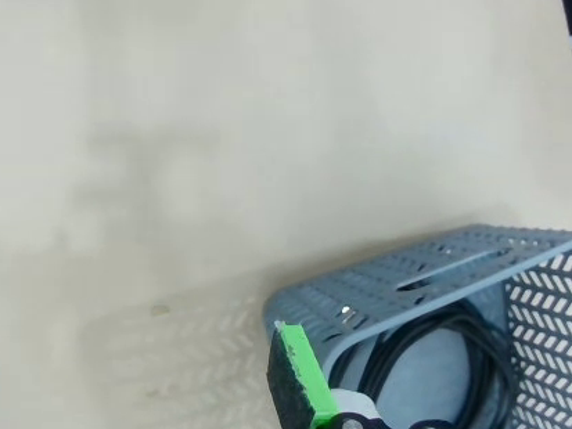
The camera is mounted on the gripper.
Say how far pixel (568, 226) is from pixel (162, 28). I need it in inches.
14.7
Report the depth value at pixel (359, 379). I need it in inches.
13.7
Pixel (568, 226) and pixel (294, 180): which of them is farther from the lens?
pixel (568, 226)
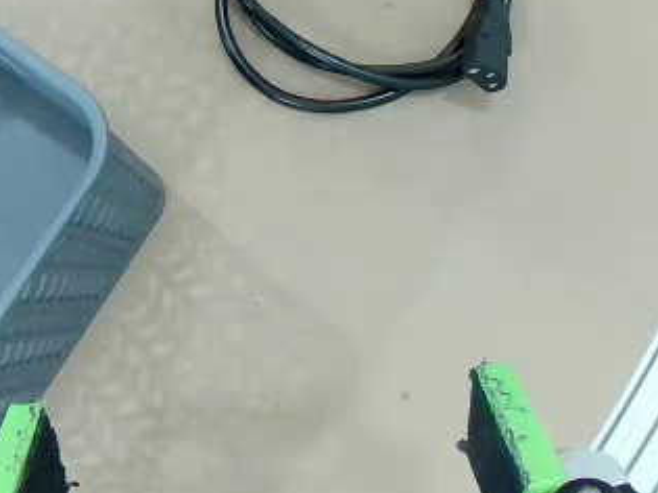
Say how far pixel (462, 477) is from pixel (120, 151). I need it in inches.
8.9
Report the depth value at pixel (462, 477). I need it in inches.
14.3
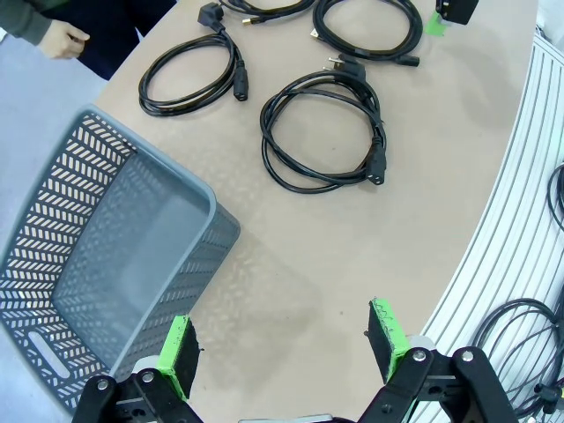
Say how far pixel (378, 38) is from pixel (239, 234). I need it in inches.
13.6
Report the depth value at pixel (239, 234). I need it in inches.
15.0
